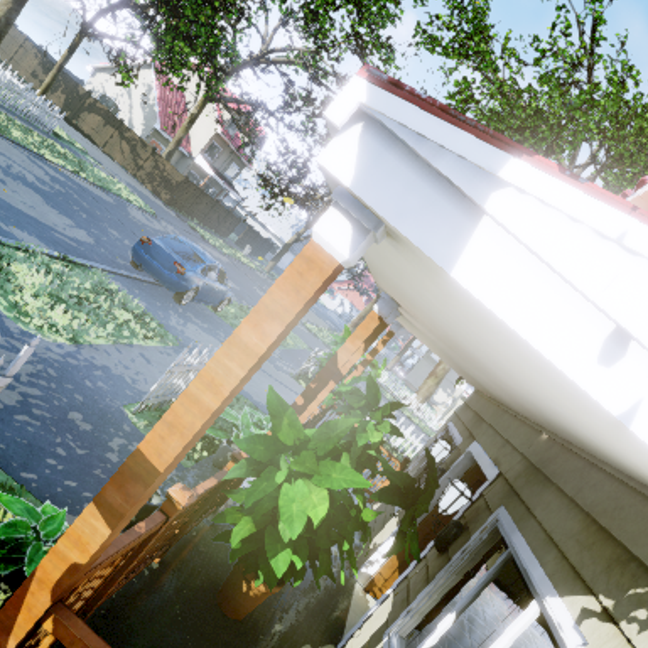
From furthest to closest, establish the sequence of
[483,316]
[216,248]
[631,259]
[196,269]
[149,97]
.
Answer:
[149,97]
[216,248]
[196,269]
[483,316]
[631,259]

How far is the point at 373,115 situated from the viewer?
176 cm

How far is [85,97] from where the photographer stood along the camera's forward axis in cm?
3789

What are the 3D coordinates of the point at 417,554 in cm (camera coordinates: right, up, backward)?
(74, -181, -405)

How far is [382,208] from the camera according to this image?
5.74 feet

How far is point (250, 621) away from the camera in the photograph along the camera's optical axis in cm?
430

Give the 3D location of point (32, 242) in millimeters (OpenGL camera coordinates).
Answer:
(-5566, 1523, -11101)

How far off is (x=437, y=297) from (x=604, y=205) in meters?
0.91

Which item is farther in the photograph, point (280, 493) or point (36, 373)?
point (36, 373)

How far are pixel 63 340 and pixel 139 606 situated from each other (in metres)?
4.98

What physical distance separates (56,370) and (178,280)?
7.44m

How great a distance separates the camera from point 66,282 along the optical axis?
10.0 m

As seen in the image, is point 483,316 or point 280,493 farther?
point 280,493

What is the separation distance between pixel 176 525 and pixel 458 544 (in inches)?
86.0

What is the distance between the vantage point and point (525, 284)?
1666 mm

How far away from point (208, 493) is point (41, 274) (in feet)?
21.5

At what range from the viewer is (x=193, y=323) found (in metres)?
14.1

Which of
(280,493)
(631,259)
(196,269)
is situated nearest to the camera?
(631,259)

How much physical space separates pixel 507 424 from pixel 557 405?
3.40m

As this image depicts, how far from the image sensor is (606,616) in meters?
2.06

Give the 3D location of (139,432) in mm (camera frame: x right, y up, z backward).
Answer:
(-2294, -1390, -6897)

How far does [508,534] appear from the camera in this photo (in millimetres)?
3497

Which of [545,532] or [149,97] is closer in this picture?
[545,532]
